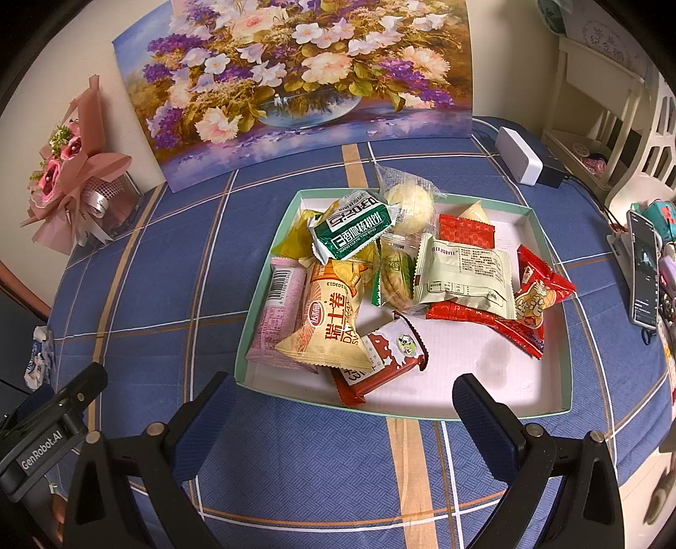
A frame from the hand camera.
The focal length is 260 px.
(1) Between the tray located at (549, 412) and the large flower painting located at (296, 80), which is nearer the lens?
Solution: The tray.
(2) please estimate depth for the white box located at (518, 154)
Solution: Approx. 28.4 centimeters.
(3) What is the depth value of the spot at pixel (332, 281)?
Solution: Approx. 18.7 centimeters.
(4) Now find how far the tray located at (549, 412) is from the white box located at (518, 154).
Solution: Approx. 35.4 centimeters.
